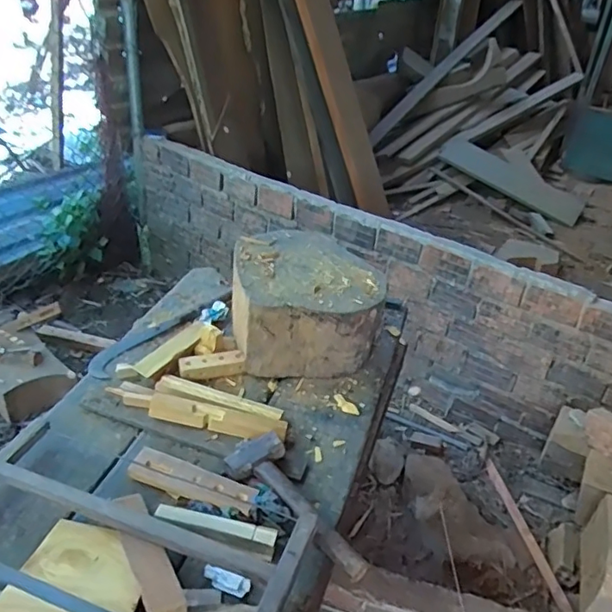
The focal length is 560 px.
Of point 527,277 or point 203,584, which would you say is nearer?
point 203,584

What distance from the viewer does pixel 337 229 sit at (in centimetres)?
217.5

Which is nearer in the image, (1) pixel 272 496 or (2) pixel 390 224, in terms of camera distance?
(1) pixel 272 496

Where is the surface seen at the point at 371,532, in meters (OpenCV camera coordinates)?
(0.204, 0.708, 1.748)

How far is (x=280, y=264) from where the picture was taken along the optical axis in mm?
1416

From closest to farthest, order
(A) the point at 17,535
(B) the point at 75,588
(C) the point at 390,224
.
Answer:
(B) the point at 75,588 < (A) the point at 17,535 < (C) the point at 390,224

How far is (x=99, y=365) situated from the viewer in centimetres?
137.2

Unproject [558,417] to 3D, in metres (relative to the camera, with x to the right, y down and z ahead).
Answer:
(0.842, 0.371, 1.859)

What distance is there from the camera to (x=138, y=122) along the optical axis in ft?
8.792

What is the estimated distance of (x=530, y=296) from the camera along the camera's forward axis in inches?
71.76

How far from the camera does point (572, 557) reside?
5.249ft

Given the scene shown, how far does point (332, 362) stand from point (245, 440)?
12.25 inches

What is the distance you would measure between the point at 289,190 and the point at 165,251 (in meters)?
0.930

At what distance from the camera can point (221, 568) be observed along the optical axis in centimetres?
93.6

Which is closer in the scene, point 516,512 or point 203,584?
point 203,584

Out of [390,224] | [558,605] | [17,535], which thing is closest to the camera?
[17,535]

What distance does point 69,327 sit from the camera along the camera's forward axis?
2509 millimetres

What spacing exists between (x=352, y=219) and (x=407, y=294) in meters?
0.351

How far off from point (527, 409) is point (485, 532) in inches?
18.92

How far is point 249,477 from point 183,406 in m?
0.220

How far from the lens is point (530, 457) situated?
2005 mm

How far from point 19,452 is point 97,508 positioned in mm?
202

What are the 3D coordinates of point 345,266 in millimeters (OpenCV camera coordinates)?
(101, -101, 1444)
